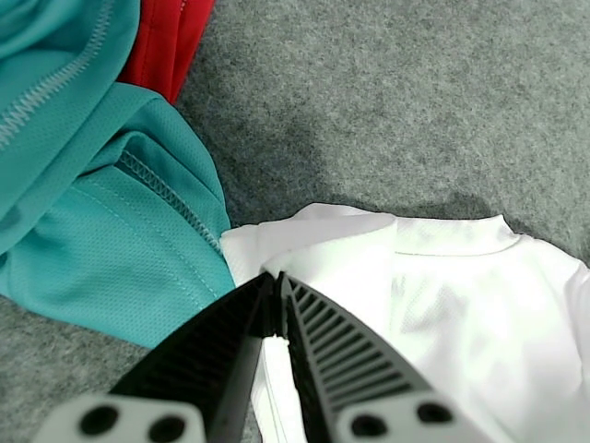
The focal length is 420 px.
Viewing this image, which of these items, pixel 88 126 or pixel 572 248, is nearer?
pixel 88 126

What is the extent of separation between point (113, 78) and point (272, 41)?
7.7 cm

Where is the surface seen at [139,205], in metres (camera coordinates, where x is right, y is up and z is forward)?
(-0.050, 0.004, 0.141)

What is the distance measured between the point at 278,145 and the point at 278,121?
0.011 meters

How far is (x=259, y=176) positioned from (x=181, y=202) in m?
0.043

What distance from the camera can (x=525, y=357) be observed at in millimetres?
210

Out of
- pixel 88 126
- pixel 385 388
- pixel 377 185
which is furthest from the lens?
pixel 377 185

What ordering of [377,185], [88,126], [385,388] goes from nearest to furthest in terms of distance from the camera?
[385,388] → [88,126] → [377,185]

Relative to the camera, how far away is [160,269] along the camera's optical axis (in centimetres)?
14.5

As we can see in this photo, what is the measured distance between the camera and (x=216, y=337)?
100 millimetres

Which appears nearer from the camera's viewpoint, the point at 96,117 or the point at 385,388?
the point at 385,388

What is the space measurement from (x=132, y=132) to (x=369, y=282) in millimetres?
102

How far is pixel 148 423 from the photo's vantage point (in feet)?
0.233

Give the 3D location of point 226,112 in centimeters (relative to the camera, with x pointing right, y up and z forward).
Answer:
(-2.6, 4.5, 17.8)

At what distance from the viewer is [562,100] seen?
24.2cm

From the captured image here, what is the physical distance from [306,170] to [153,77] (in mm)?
74

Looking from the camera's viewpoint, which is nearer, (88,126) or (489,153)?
(88,126)

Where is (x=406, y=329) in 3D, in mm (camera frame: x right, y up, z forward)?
(54, -51, 192)

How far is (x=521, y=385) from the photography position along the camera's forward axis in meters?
0.210

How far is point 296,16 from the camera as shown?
191mm

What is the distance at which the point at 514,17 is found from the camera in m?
0.233

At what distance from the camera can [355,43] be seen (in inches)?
7.86

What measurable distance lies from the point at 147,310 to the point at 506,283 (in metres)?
0.166
